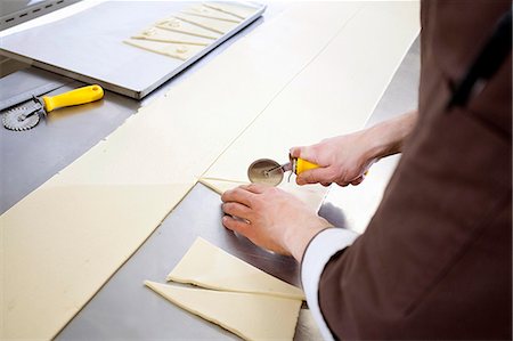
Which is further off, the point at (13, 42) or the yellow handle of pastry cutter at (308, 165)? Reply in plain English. Probably the point at (13, 42).
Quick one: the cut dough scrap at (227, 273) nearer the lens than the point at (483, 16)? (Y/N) N
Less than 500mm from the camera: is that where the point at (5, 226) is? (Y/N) N
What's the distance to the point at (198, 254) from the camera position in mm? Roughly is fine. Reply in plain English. 892mm, roughly.
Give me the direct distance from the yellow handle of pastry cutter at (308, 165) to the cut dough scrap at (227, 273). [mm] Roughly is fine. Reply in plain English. It's about 200mm.
